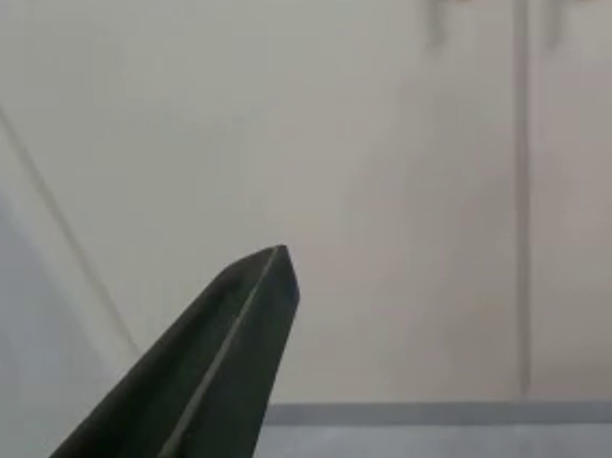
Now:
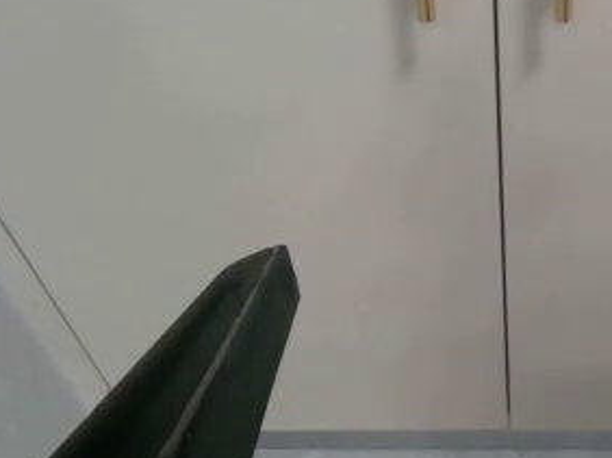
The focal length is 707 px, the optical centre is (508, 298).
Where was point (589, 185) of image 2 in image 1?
[605, 158]
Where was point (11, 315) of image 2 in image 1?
[50, 289]
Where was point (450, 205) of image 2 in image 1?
[474, 177]
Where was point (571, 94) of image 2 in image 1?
[590, 69]
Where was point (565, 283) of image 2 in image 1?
[580, 254]
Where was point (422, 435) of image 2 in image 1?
[437, 411]
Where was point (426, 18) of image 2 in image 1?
out of view
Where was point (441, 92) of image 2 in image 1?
[469, 68]
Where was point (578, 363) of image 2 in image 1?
[591, 334]
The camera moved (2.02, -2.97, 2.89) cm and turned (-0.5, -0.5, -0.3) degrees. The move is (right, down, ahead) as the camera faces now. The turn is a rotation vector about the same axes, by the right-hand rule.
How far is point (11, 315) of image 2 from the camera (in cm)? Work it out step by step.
Same point in image 1: (50, 289)
Lens distortion: too large to triangulate
Depth by eye ≈ 57.0 cm
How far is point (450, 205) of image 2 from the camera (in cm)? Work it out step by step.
Same point in image 1: (474, 177)
Lens distortion: small
With the camera's turn undone = (474, 177) rotated by (0.5, 0.5, 0.3) degrees = (481, 171)
Parallax in y = 171 − 205 = -34 px
Pixels from centre = 171 − 298 = -127 px
Depth = (focal length × move down − pixels from centre × move ahead) / parallax = (707 × (-2.97) − (-127) × 2.89) / (-34) = (-2099.79 − (-367.03)) / (-34) = -1732.76 / (-34) = 51.0 cm
